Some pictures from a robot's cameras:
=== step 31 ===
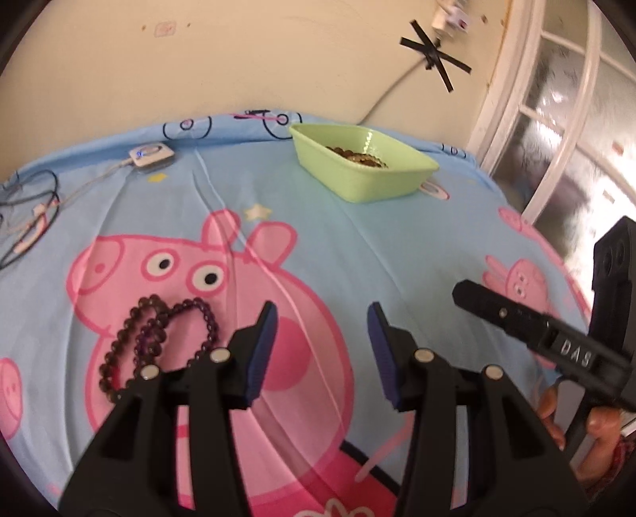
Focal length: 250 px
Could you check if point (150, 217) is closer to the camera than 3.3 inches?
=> No.
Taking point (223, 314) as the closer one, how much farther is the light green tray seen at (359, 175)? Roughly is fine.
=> 4 inches.
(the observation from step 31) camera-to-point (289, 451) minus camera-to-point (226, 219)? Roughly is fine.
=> -5 inches.
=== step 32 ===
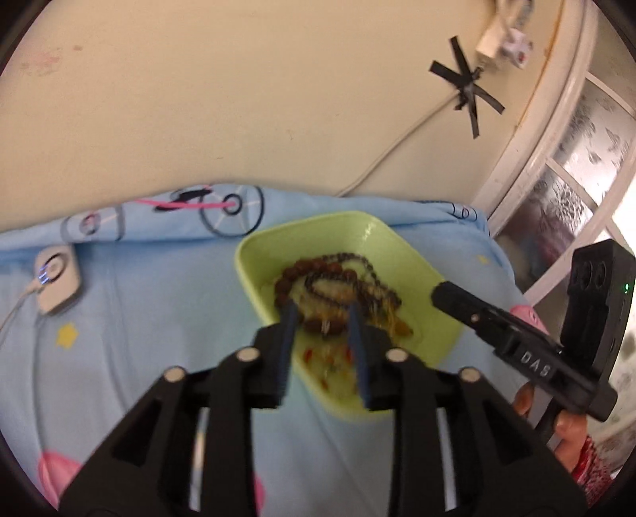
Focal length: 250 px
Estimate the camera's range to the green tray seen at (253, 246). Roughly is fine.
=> 8 inches.
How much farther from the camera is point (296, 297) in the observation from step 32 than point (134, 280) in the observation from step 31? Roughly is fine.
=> 3 inches.
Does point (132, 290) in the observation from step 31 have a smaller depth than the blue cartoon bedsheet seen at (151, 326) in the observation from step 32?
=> Yes.
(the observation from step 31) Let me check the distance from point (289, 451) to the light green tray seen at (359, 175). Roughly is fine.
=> 9 inches.
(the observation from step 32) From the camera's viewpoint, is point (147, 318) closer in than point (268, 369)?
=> No.
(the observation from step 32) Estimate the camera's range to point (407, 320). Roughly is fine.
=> 10 inches.
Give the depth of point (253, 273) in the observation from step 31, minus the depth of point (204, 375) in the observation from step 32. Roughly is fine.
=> 4 inches.
